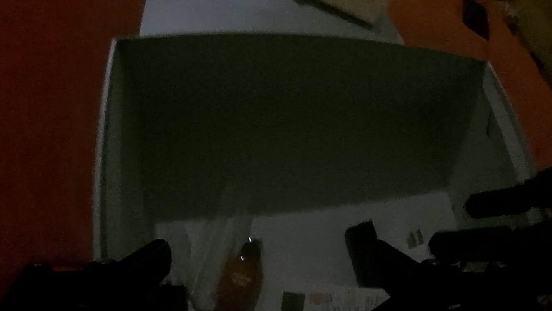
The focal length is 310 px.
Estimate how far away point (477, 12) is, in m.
0.564
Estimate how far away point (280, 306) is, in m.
0.247
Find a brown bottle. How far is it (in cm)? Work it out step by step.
Position in the image: (239, 287)
Edges: (220, 278), (261, 284)
Size in pixels = √((261 − 220)² + (284 − 278)²) = 41 px
Physical size ≈ 3.4 cm
Depth = focal length × physical size ÷ size in pixels = 310 × 3.4 ÷ 41 = 25.7 cm
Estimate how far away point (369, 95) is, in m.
0.300
